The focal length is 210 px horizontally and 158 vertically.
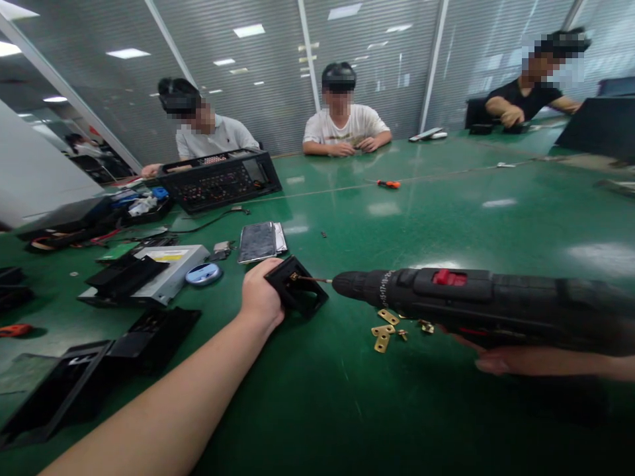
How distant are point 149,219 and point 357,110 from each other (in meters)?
1.421

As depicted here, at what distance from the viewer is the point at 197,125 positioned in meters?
1.246

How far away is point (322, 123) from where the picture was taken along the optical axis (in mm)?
1375

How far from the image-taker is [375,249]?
40.8cm

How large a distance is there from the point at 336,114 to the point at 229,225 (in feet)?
4.010

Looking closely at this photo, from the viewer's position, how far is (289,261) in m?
0.277

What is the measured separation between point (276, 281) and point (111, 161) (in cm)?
824.4

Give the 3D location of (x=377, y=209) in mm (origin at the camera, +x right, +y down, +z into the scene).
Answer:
(162, -102, 566)

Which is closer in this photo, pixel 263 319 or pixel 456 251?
pixel 263 319

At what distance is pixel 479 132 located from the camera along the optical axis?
45.42 inches

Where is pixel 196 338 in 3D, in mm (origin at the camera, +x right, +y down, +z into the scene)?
(-179, 198, 296)

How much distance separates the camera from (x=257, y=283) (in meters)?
0.248

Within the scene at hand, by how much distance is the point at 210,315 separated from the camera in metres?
0.331

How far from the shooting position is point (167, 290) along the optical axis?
0.362 metres

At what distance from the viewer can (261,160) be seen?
28.07 inches

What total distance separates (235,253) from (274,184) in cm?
47.4

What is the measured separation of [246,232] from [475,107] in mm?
2039

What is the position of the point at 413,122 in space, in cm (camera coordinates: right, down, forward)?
(112.1, -178.0, 248.5)

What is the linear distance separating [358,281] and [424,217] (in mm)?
389
